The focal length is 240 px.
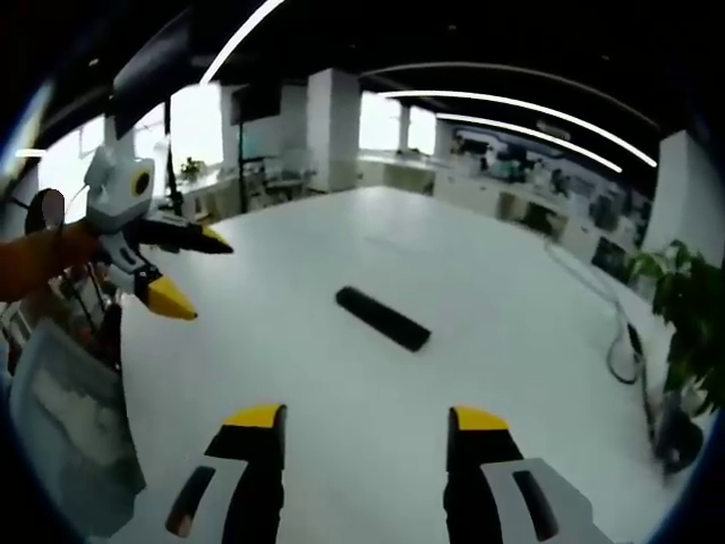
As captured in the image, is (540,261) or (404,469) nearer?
(404,469)

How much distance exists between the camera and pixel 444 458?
0.178 m

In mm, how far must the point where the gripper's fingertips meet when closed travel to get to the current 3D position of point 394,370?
147

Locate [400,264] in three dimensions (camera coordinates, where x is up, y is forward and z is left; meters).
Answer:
(0.052, 0.474, -0.072)

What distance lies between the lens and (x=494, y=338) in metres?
0.315

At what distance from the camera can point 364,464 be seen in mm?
175

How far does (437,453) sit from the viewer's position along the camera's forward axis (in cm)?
18.3

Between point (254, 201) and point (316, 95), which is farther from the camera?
point (316, 95)

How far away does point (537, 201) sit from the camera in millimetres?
1910

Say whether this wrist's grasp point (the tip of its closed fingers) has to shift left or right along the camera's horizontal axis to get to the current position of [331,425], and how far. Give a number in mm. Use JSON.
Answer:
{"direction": "left", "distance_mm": 43}

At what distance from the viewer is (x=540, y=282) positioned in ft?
1.509

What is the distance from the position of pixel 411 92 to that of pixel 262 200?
374.0 cm

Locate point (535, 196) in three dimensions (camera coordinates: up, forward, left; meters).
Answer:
(1.060, 2.041, -1.924)

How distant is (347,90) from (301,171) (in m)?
1.842

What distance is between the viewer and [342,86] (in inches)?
112.98

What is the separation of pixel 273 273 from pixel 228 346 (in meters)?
0.183

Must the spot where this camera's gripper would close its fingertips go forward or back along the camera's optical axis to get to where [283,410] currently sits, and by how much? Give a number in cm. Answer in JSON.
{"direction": "back", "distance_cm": 2.7}

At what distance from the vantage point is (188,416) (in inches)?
7.19

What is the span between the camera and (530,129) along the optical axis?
2.735 metres

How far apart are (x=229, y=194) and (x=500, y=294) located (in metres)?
2.225

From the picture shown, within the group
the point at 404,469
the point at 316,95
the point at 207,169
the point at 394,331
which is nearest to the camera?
the point at 404,469

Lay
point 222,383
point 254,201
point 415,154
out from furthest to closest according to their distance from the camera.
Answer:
point 415,154 → point 254,201 → point 222,383

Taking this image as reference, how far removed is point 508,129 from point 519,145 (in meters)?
0.397

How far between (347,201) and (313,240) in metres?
0.397

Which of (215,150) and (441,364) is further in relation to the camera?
(215,150)

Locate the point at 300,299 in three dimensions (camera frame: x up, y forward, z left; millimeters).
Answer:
(-14, 365, 99)

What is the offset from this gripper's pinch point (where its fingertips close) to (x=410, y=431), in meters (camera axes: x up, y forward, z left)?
(-0.083, 0.077, -0.034)
